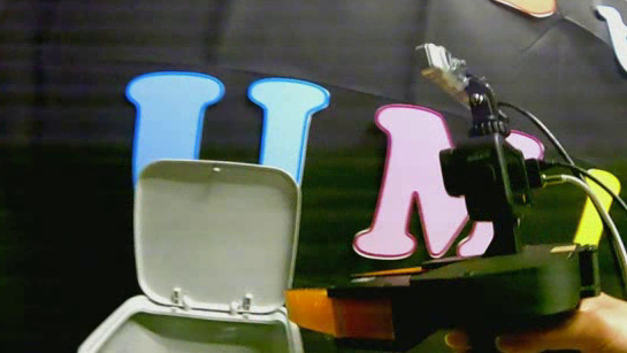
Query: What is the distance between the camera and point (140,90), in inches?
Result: 20.9 inches
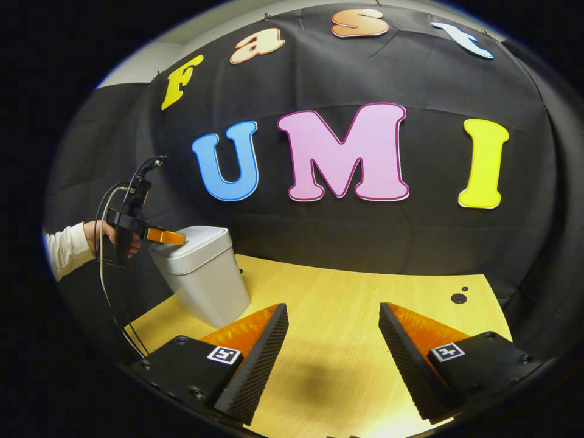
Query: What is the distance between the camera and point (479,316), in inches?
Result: 11.0 inches
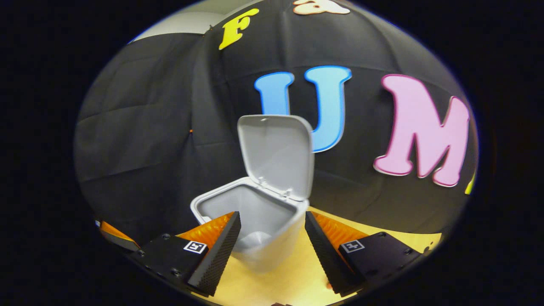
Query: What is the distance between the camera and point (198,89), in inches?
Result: 21.3 inches
